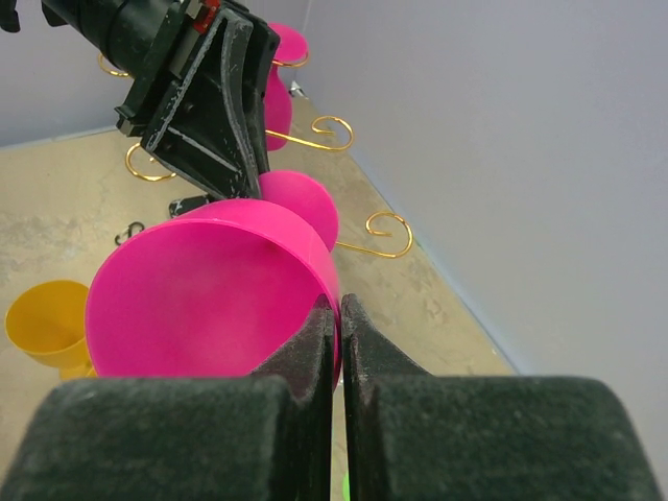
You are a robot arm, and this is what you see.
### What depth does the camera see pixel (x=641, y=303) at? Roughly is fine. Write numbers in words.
five hundred thirty-five millimetres

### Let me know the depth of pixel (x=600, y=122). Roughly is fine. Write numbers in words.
five hundred one millimetres

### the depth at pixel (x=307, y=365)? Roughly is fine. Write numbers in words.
eighty-four millimetres

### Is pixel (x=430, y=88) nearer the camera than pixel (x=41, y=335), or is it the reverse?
pixel (x=41, y=335)

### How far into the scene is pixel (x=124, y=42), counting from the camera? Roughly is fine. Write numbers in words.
two hundred forty millimetres

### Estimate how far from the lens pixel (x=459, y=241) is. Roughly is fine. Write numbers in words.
seven hundred forty-eight millimetres

